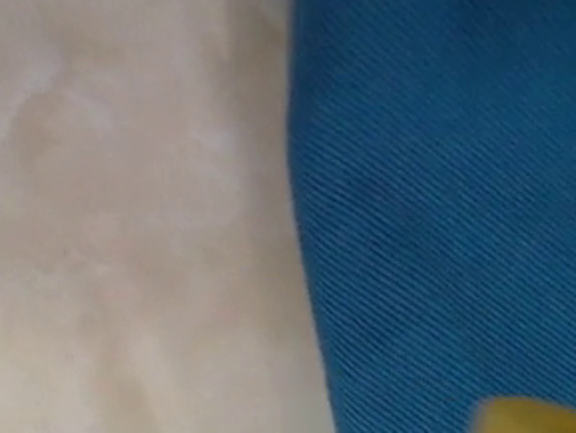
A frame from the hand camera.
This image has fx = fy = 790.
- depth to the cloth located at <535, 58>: 0.156 meters
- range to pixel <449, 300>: 0.168 meters
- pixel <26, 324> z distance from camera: 0.153 meters
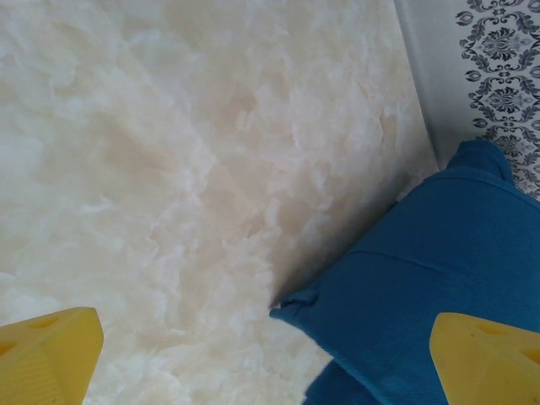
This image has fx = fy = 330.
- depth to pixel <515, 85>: 0.312 meters
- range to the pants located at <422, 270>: 0.271 meters
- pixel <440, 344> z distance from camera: 0.090 meters
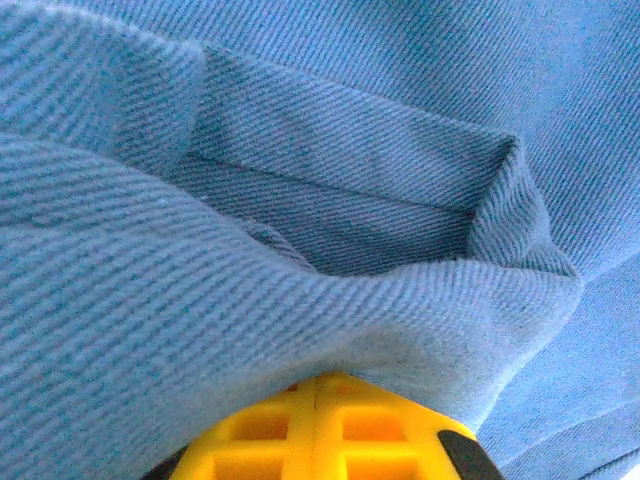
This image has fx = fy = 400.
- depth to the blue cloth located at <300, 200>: 0.095 meters
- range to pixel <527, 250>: 0.092 meters
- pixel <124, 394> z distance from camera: 0.048 meters
